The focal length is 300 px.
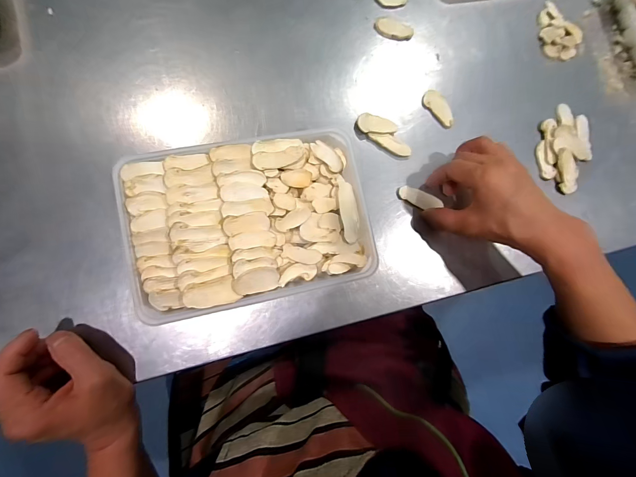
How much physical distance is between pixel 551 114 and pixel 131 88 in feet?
1.652

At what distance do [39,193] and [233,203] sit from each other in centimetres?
19.4

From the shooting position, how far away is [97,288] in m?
0.295

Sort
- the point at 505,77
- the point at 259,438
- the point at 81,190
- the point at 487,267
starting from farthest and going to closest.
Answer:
the point at 505,77
the point at 487,267
the point at 81,190
the point at 259,438

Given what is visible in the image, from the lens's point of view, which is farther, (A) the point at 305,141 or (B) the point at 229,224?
(A) the point at 305,141

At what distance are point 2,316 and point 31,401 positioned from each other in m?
0.101

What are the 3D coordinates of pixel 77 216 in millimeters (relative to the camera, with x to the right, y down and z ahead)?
(-243, -22, 303)

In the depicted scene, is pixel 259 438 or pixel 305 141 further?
pixel 305 141

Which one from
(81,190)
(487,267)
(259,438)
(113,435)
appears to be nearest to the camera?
(259,438)

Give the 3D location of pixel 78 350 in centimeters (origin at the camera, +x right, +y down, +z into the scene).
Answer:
(-20.5, 9.6, 25.8)

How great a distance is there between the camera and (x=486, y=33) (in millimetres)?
380

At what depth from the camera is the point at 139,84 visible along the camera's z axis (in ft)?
1.096

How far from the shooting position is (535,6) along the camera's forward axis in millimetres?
397

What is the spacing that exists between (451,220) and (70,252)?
0.382 metres

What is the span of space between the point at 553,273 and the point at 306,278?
22.5cm

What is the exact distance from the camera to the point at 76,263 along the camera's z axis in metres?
0.296

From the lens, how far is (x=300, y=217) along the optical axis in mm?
302

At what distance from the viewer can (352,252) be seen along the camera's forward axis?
1.011ft

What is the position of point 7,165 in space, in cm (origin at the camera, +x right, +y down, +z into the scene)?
(-30.2, -7.1, 29.2)

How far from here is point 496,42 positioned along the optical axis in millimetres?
379

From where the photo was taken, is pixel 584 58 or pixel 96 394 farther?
pixel 584 58

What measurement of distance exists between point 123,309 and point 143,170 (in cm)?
13.7

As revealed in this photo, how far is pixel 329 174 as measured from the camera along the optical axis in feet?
1.037
